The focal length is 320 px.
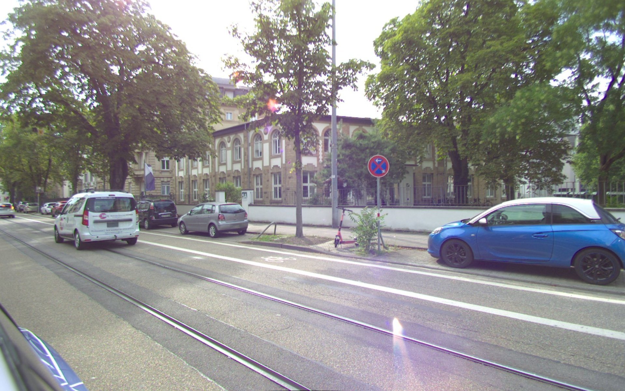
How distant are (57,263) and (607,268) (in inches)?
453

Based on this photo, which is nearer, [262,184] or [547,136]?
[547,136]

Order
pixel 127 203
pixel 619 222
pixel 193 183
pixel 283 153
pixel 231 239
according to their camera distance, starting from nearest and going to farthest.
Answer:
pixel 619 222, pixel 127 203, pixel 231 239, pixel 283 153, pixel 193 183

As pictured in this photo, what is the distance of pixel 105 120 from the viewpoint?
21932 millimetres

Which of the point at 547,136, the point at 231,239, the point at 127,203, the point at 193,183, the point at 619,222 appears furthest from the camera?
the point at 193,183

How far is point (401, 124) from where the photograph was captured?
78.9ft

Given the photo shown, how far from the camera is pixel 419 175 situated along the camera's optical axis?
2993cm

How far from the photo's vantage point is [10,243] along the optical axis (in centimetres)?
1224

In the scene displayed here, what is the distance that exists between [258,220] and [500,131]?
13386 millimetres

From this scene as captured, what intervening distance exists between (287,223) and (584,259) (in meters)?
13.1

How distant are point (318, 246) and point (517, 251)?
215 inches

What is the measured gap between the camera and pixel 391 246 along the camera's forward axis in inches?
392

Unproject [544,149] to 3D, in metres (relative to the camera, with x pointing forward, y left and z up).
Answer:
(16.13, -11.77, 2.17)

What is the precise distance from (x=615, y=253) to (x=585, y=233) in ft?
1.65

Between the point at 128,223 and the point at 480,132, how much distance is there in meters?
17.3

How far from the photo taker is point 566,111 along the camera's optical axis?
1501 centimetres

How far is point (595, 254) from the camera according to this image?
5566mm

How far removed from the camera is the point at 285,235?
13.2 metres

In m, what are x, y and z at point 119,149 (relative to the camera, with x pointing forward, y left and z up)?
(22.44, 12.99, 3.03)

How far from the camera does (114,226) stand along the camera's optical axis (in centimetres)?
934

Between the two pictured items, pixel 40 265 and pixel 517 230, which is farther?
pixel 40 265

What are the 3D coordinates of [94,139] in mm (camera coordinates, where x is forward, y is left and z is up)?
(23188, 15236, 3783)
